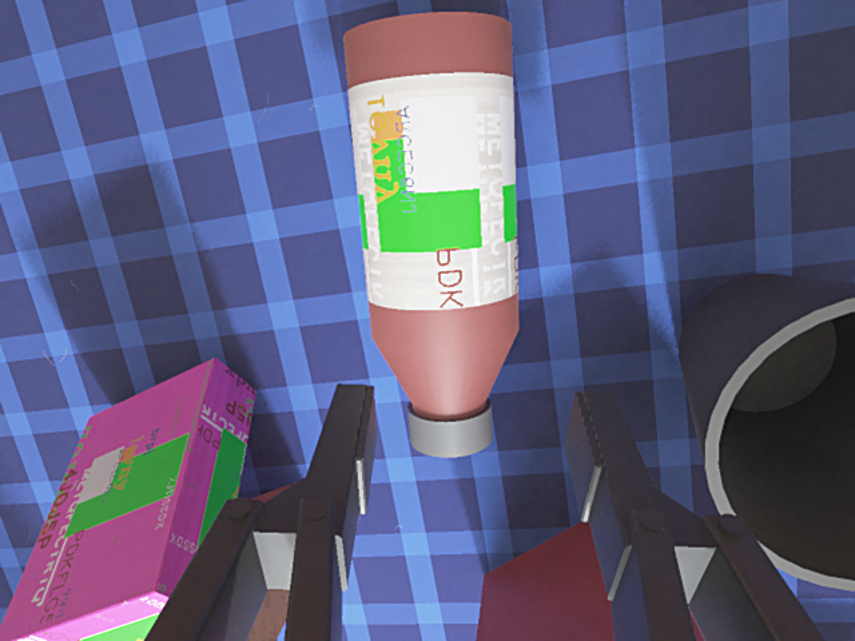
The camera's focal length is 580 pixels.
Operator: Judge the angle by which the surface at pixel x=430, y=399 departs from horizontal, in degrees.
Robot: 28
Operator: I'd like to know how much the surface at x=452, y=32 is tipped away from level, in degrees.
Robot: 25
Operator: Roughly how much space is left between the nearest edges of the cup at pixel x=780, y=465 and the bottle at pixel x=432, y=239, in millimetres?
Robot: 54
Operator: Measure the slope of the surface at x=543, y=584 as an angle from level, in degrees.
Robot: 90
